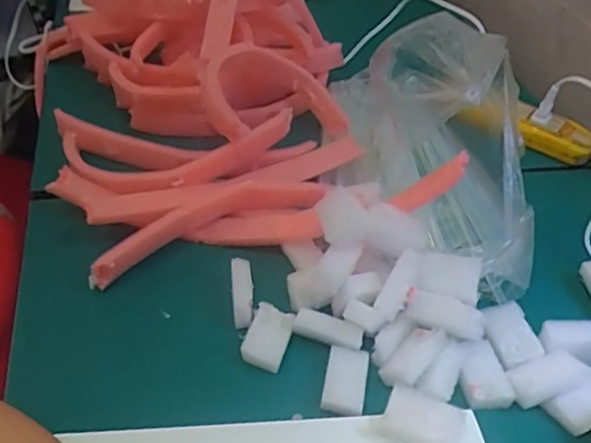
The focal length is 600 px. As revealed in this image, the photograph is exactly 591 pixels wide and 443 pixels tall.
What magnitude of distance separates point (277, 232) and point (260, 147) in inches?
3.92

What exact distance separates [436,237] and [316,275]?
0.544ft

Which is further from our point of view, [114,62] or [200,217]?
[114,62]

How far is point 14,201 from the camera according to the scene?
1056mm

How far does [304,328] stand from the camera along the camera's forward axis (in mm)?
448

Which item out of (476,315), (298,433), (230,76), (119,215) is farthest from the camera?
(230,76)

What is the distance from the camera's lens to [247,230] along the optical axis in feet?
1.725

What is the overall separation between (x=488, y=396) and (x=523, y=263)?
0.379 feet

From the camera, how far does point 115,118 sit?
636mm

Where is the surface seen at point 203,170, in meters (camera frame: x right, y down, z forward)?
(-0.085, -0.047, 0.554)

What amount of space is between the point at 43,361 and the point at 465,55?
418mm

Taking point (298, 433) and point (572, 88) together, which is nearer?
point (298, 433)

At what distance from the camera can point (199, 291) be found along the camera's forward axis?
478 mm

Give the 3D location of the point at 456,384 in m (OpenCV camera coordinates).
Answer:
(0.112, 0.114, 0.420)

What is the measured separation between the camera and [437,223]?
0.577 meters

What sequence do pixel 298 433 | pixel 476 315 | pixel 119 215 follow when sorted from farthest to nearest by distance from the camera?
pixel 119 215 > pixel 476 315 > pixel 298 433

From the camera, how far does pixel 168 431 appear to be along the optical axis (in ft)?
1.263

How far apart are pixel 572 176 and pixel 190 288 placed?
43.5 centimetres

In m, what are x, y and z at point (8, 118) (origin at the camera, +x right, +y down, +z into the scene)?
(-0.465, -0.166, 0.959)

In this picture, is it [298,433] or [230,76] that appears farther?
[230,76]

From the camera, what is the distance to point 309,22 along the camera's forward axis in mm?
738

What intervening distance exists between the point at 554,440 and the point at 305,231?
24.1cm

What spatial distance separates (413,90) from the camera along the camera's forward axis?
1.802 ft
